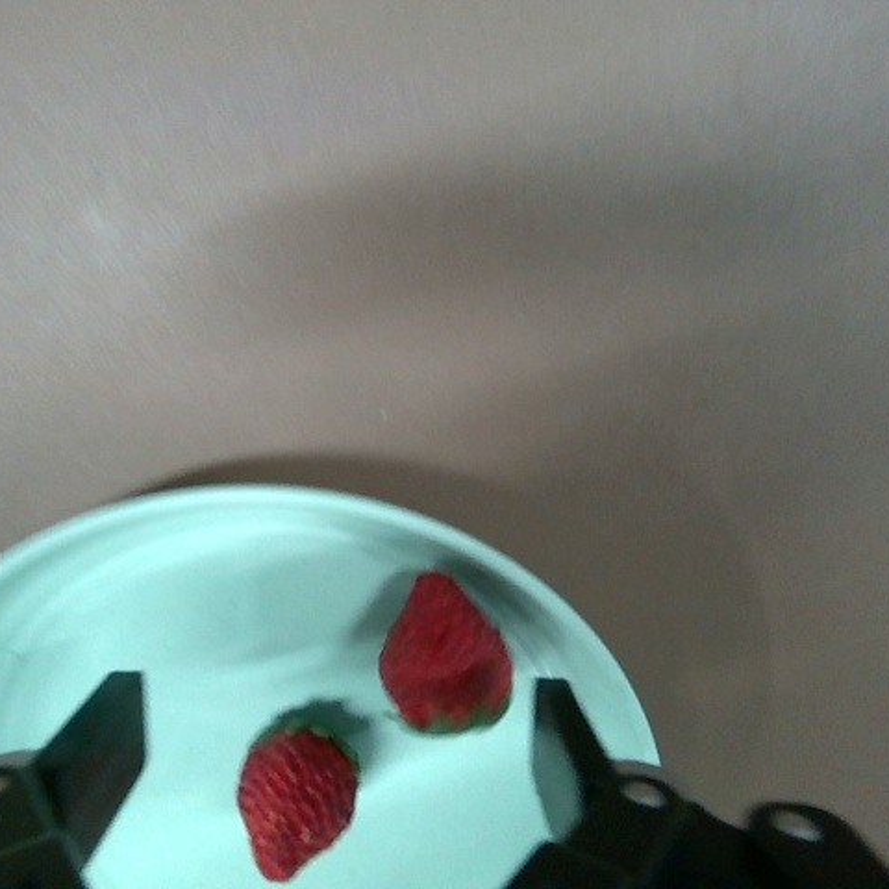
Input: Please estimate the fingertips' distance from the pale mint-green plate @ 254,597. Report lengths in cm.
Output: 4 centimeters
